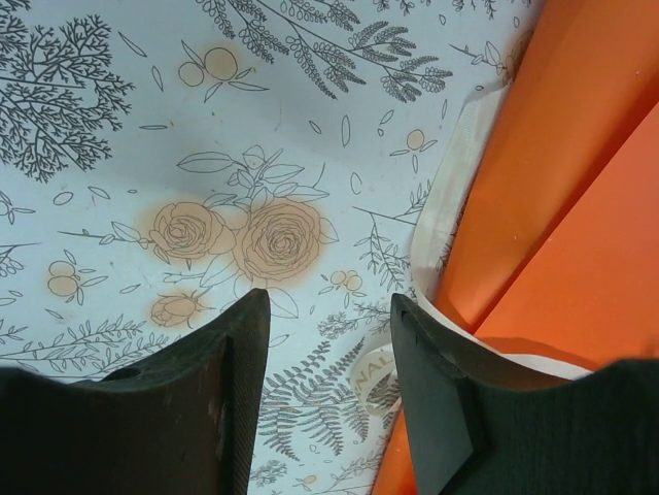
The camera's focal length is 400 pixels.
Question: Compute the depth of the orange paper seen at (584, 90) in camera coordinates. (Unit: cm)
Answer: The camera is 16.6 centimetres from the orange paper seen at (584, 90).

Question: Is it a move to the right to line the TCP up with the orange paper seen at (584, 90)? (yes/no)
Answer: Yes

